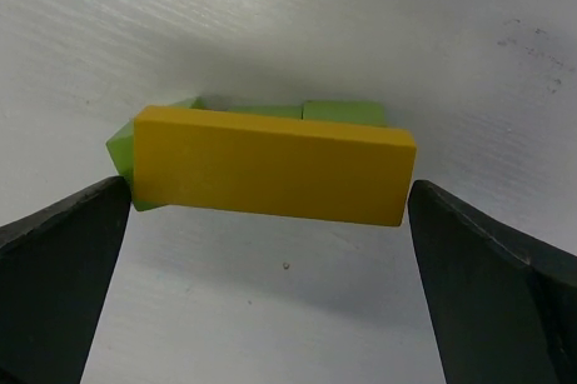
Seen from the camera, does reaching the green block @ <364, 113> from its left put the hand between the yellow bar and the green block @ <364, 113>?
yes

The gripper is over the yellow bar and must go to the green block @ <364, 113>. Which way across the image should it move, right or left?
right

